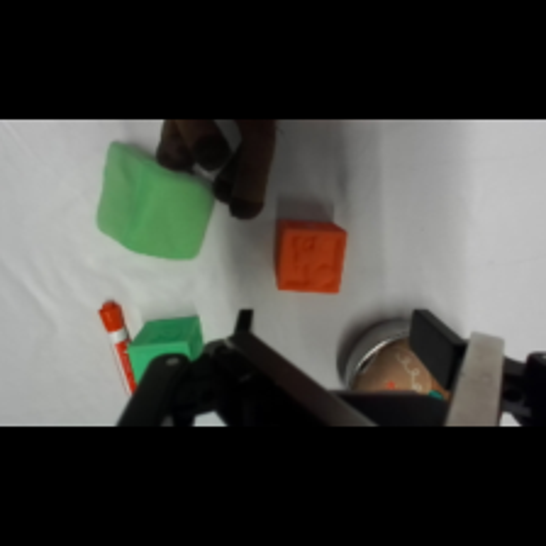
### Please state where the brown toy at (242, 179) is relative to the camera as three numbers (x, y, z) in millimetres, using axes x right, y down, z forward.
(-25, -76, 230)

